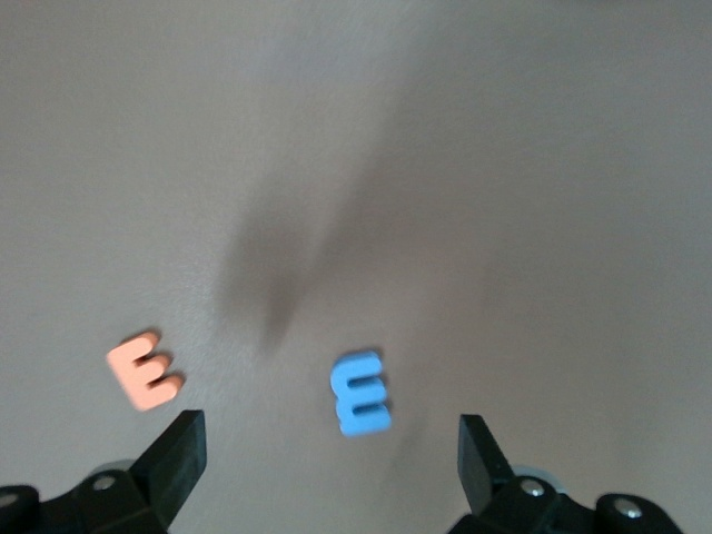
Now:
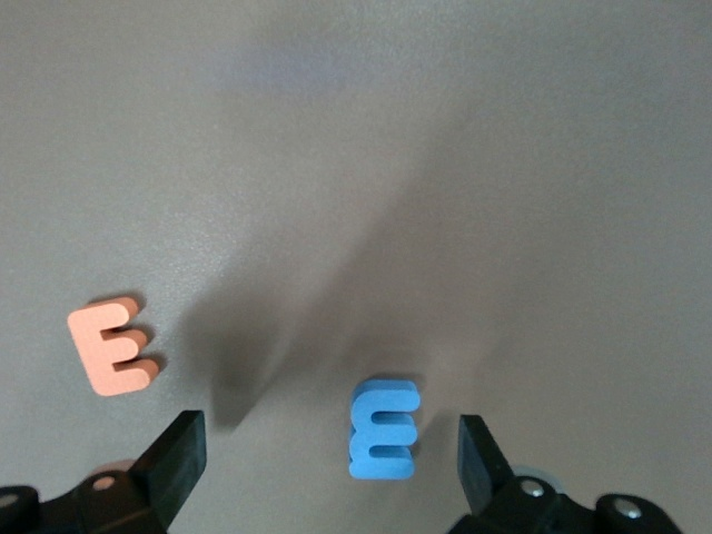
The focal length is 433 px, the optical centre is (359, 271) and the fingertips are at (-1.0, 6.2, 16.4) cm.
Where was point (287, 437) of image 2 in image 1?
[288, 416]
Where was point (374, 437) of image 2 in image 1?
[353, 400]
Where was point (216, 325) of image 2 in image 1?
[217, 340]
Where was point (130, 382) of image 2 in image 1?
[162, 395]
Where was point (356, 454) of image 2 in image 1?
[343, 416]
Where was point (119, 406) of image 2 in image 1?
[158, 416]
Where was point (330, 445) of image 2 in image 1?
[324, 414]
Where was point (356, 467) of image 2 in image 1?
[346, 427]
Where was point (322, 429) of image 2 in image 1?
[314, 403]
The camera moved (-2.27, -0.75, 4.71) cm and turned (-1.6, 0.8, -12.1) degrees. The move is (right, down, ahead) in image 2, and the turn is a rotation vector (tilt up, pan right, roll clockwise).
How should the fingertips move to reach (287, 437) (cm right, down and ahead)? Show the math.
Match in image 1: (288, 416)
Lens distortion: small
With the camera's turn undone = (288, 416) rotated by (1.6, -0.8, 12.1) degrees = (255, 385)
Parallax in y = 385 − 437 = -52 px
Pixels from centre = 385 − 271 = 114 px
Depth = (focal length × move down − pixels from centre × move ahead) ÷ parallax = (433 × (-0.75) − 114 × 4.71) ÷ (-52) = (-324.75 − 536.94) ÷ (-52) = -861.69 ÷ (-52) = 16.6 cm
Right of the camera = (x − centre x) × depth ÷ focal length = (287 − 359) × 16.6 ÷ 433 = -2.8 cm
Down from the camera = (y − centre y) × depth ÷ focal length = (437 − 271) × 16.6 ÷ 433 = 6.4 cm
Offset = (right, down, depth) − fingertips = (-2.8, 6.4, 16.6) − (-1.0, 6.2, 16.4) = (-1.8, 0.2, 0.2) cm
Would closing now pinch that exact spot? yes
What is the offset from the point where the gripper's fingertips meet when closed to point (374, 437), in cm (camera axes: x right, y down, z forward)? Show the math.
Match in image 1: (353, 400)
Lens distortion: small
With the camera's turn undone = (353, 400) rotated by (1.6, -0.8, 12.1) degrees = (322, 382)
Parallax in y = 382 − 437 = -55 px
Pixels from centre = 382 − 271 = 111 px
Depth = (focal length × move down − pixels from centre × move ahead) ÷ parallax = (433 × (-0.75) − 111 × 4.71) ÷ (-55) = (-324.75 − 522.81) ÷ (-55) = -847.56 ÷ (-55) = 15.4 cm
Right of the camera = (x − centre x) × depth ÷ focal length = (374 − 359) × 15.4 ÷ 433 = 0.5 cm
Down from the camera = (y − centre y) × depth ÷ focal length = (437 − 271) × 15.4 ÷ 433 = 5.9 cm
Offset = (right, down, depth) − fingertips = (0.5, 5.9, 15.4) − (-1.0, 6.2, 16.4) = (1.5, -0.3, -1.0) cm
Would closing now pinch that exact spot? yes
